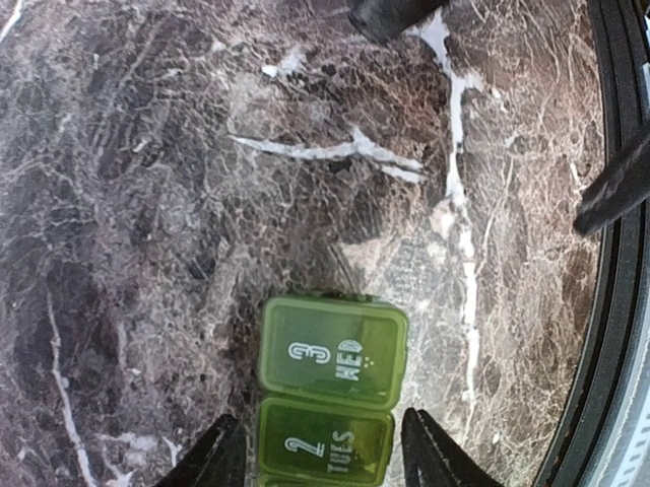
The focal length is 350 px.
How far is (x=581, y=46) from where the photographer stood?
143 millimetres

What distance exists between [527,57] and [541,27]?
32 millimetres

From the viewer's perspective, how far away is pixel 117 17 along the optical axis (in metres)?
0.115

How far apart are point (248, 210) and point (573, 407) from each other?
0.186m

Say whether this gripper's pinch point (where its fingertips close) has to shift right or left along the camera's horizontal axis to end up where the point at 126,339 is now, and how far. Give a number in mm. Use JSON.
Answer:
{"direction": "left", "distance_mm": 73}

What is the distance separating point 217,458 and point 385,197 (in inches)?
3.94

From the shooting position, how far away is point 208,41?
0.392 ft

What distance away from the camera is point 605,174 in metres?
0.042

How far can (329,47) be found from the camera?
12.5 centimetres

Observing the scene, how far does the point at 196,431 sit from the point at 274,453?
0.041m

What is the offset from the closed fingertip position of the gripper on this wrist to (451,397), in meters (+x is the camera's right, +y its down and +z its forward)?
(0.053, 0.008, 0.034)

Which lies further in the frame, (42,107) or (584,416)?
(584,416)

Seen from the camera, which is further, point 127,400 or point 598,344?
point 598,344

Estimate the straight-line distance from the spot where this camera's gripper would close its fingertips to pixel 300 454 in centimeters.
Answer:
1.1

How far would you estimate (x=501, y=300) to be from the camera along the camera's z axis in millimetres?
130

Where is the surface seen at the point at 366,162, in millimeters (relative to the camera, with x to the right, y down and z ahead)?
(18, -30, 125)

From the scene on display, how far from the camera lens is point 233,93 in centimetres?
12.0

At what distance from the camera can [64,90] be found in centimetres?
11.2

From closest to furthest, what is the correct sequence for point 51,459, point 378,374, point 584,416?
point 378,374 → point 51,459 → point 584,416

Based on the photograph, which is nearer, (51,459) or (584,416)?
(51,459)

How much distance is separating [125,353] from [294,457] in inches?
2.83

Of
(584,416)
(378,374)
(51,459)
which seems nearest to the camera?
(378,374)

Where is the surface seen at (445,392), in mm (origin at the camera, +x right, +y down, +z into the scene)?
(52, 59, 126)

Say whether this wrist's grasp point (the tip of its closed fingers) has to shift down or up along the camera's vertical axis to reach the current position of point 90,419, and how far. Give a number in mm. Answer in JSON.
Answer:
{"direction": "down", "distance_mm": 17}

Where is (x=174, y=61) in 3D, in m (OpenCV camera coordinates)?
(-0.057, -0.073, 0.118)

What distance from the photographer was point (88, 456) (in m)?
0.108

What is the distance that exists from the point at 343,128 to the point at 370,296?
6.3 cm
